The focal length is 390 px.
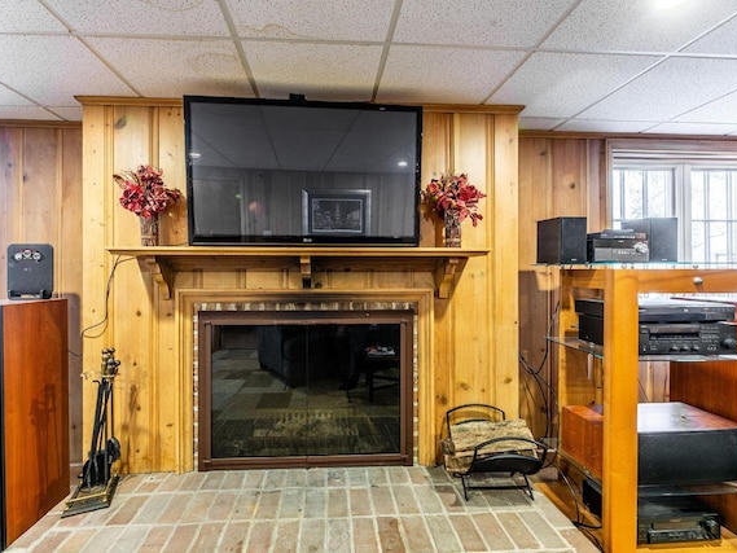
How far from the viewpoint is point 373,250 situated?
7.36 ft

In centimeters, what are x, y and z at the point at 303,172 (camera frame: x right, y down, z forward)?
(-38, -61, 226)

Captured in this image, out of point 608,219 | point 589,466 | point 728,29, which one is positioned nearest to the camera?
point 728,29

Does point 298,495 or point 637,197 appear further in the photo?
point 637,197

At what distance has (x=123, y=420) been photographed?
239cm

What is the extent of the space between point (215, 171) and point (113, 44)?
72 cm

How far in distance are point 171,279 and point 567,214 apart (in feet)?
9.35

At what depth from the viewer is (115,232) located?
239 centimetres

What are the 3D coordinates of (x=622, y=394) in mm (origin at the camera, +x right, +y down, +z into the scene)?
(1203, 560, 1875)

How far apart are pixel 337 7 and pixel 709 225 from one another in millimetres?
3442

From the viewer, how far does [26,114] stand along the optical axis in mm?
2554

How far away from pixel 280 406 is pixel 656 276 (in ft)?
7.22

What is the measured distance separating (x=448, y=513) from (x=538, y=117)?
255 centimetres

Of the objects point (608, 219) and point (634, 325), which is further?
point (608, 219)

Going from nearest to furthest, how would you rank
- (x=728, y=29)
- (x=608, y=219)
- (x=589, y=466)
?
(x=728, y=29), (x=589, y=466), (x=608, y=219)

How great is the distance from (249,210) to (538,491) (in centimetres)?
239

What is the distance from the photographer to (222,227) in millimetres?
2238

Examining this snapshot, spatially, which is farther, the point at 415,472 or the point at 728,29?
the point at 415,472

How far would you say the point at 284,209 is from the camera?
2251 millimetres

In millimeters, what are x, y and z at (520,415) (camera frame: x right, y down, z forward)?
(1127, 1035, 2927)

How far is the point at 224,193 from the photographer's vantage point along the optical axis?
2219 millimetres

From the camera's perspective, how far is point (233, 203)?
2.22m

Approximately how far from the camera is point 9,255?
2.17 meters
